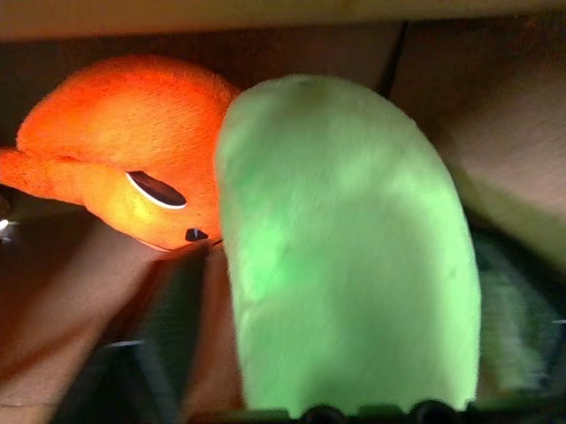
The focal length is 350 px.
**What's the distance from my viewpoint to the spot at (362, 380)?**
0.067 metres

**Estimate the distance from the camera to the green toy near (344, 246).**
0.074 metres

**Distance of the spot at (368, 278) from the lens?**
0.071 metres

